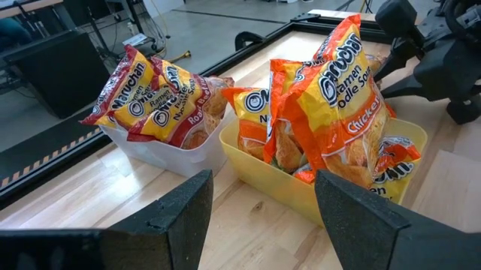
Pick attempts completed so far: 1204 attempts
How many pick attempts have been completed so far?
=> 1204 attempts
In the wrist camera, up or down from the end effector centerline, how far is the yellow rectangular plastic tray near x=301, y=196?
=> down 3.0in
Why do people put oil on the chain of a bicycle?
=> Oil reduces friction and helps keep the chain from rusting and wearing out.
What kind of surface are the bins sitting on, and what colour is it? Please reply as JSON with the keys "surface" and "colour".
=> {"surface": "wood-look tabletop", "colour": "light brown"}
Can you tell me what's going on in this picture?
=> Two plastic bins, one whitish and one yellow, hold shiny snack bags in orange, yellow and dark red, with black gripper fingers in the foreground and another dark robotic-looking device at the upper right.
